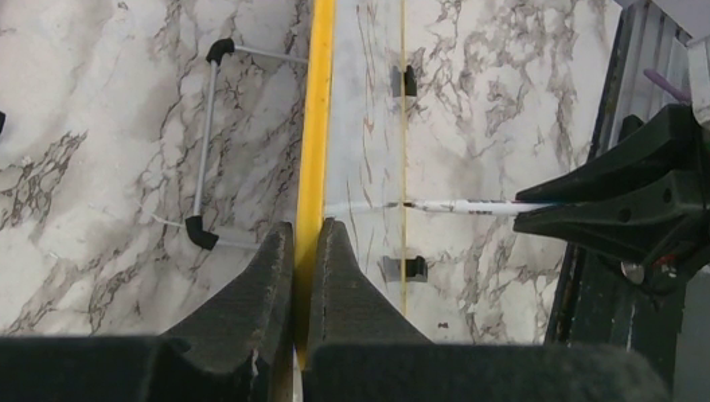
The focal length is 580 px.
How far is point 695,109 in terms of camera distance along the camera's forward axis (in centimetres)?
24.8

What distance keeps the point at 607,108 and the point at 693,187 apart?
0.38 meters

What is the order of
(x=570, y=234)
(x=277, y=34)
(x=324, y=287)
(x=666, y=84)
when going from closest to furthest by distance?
(x=324, y=287) < (x=570, y=234) < (x=277, y=34) < (x=666, y=84)

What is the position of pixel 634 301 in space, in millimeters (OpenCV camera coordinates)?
(257, 93, 551)

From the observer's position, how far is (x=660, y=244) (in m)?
0.32

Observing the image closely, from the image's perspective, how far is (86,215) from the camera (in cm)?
34.3

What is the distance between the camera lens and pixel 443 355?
0.04 meters

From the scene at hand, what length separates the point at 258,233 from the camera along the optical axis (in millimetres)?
395

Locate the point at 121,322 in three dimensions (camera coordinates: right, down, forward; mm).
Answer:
(-135, 69, 336)

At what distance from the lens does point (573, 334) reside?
1.631ft

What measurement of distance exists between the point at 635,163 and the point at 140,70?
0.31 metres

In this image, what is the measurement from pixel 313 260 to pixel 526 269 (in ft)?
1.39

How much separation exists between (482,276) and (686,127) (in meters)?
0.22

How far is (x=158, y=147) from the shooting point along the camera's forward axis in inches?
14.88

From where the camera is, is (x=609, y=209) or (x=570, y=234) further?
(x=570, y=234)

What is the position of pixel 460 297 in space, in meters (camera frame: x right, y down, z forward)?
(0.081, 0.074, 0.461)

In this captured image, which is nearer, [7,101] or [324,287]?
[324,287]

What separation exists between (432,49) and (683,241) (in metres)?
0.29

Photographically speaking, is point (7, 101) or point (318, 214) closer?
point (318, 214)

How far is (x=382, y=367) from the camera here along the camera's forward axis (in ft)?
0.11

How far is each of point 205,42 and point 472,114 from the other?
0.25 m

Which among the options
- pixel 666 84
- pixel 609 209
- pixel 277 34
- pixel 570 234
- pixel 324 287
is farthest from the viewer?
pixel 666 84

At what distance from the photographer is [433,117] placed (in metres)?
0.51
